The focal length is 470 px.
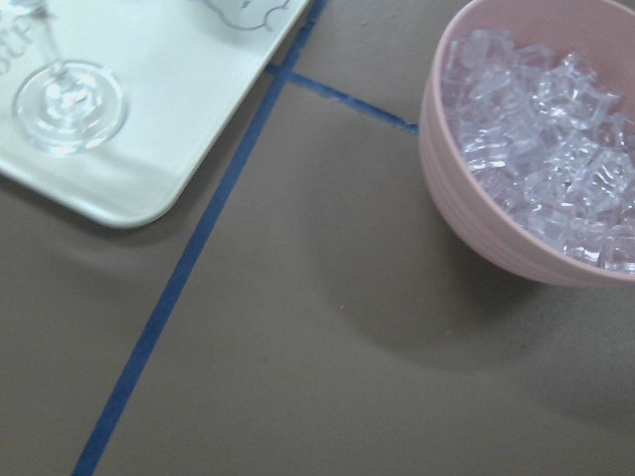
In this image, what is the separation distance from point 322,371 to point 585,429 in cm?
17.4

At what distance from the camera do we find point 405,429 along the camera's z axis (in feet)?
0.907

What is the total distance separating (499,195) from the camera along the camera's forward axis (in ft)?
0.935

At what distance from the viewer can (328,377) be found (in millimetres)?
280

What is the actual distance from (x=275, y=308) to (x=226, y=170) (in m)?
0.102

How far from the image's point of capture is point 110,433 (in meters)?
0.249

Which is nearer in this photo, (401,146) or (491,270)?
(491,270)

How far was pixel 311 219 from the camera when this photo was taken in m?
0.318

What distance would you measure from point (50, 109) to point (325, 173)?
188mm

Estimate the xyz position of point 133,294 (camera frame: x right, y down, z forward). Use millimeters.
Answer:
(-110, 34, 278)

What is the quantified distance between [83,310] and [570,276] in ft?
0.884

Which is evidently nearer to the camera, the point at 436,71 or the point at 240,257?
the point at 436,71

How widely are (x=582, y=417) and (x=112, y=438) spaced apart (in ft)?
0.934

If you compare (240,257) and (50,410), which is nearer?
(50,410)

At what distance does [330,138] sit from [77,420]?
0.239 metres

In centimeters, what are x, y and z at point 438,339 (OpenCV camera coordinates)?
(7.8, 6.6, 30.1)

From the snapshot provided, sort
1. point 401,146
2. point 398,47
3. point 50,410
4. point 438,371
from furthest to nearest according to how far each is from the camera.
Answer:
point 398,47 → point 401,146 → point 438,371 → point 50,410

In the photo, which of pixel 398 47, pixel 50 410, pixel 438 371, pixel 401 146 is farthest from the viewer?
pixel 398 47

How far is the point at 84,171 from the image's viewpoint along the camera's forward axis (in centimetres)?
30.1

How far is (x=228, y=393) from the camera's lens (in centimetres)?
26.7

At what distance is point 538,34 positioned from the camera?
326mm

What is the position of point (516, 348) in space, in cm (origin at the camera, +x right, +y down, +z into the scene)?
(13.2, 7.4, 30.8)

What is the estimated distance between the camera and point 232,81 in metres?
0.346
